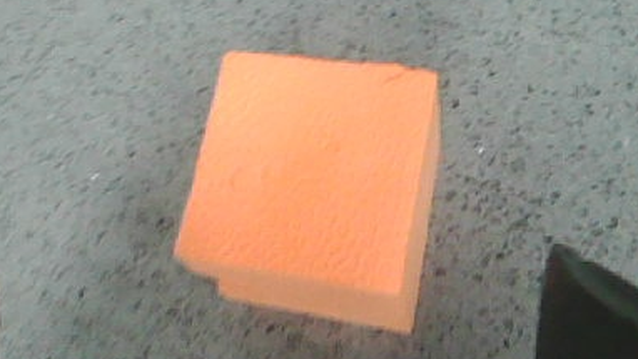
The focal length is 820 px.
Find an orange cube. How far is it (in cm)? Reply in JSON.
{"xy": [306, 214], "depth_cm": 20.5}
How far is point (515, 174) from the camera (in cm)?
26.1
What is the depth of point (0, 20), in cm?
32.6
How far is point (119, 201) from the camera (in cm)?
28.6
